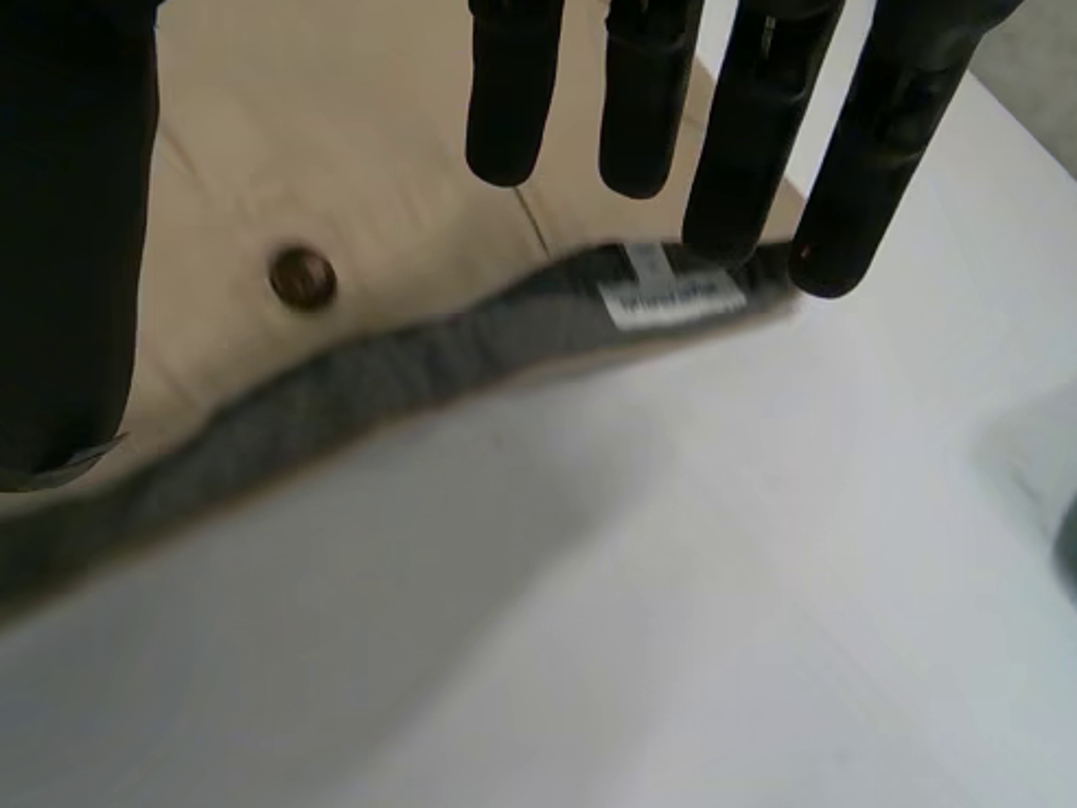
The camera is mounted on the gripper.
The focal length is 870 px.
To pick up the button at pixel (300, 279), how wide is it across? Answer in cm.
2.2 cm

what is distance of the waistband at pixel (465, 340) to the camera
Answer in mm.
256 mm

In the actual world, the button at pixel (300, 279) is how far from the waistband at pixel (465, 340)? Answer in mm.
50 mm

